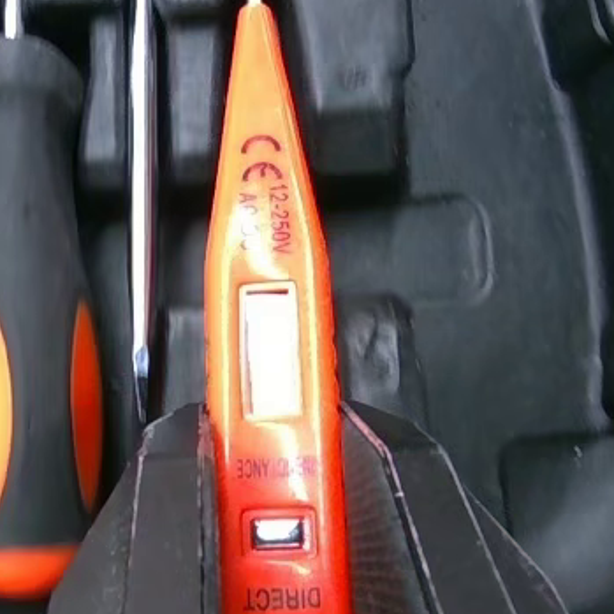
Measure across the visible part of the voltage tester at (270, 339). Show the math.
Physical size ~ 1.7 cm
Endpoints: (207, 343), (333, 336)
Apparent size = sqrt((333 - 207)**2 + (343 - 336)**2) = 126 px
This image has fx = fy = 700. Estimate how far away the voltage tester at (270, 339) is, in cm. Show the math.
Distance = focal length * physical size / apparent size = 700 * 1.7 / 126 = 9.4 cm
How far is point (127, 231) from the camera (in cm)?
11.7
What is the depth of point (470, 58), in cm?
12.5
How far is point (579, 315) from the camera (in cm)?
11.9
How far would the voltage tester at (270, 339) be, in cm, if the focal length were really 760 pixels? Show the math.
Distance = focal length * physical size / apparent size = 760 * 1.7 / 126 = 10.3 cm
